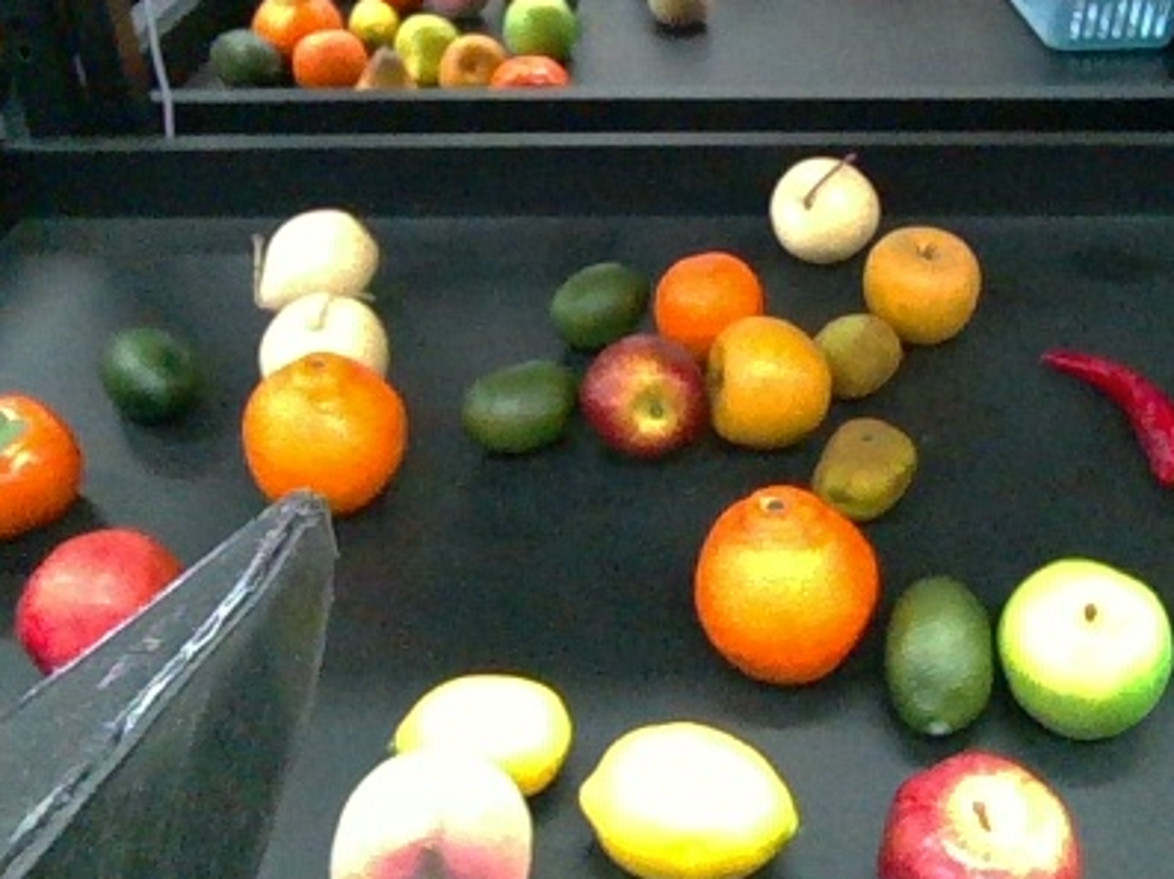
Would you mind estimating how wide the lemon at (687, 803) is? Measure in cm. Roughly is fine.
About 8 cm.
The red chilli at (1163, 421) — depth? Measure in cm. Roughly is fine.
Roughly 77 cm.
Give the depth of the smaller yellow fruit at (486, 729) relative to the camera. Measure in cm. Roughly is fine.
Around 55 cm.
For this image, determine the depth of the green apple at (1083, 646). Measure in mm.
Approximately 563 mm.
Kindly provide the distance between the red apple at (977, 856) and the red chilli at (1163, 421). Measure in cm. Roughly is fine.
About 38 cm.
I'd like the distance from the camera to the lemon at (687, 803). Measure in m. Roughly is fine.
0.51 m.
